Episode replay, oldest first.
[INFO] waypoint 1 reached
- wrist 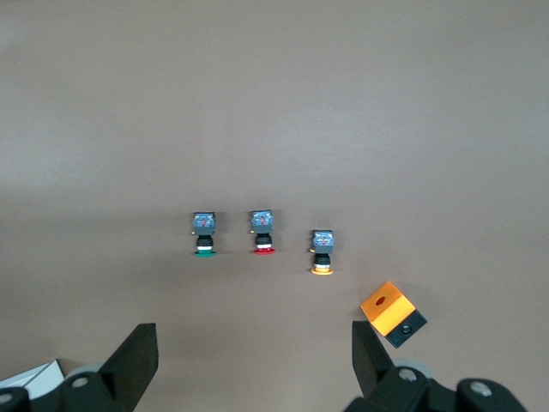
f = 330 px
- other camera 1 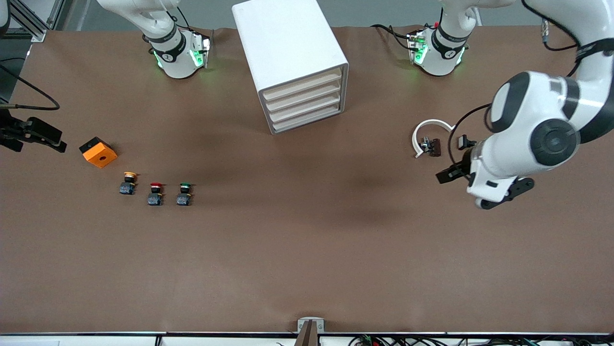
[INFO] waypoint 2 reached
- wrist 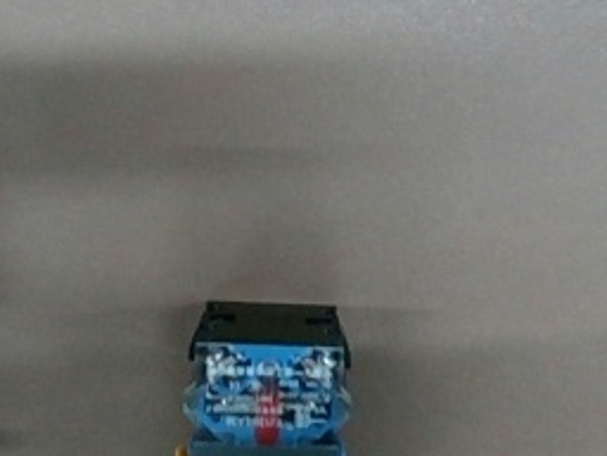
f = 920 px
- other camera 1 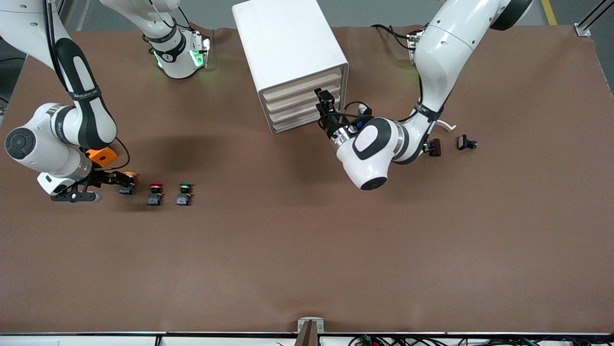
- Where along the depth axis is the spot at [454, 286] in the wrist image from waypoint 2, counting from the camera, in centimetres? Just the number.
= 23.2
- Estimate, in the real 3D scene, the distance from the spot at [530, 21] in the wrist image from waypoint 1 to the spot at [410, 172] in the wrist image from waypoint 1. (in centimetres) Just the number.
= 32.4
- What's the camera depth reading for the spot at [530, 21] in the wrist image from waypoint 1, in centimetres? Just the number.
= 56.9
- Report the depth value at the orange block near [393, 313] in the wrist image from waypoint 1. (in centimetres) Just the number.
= 55.0
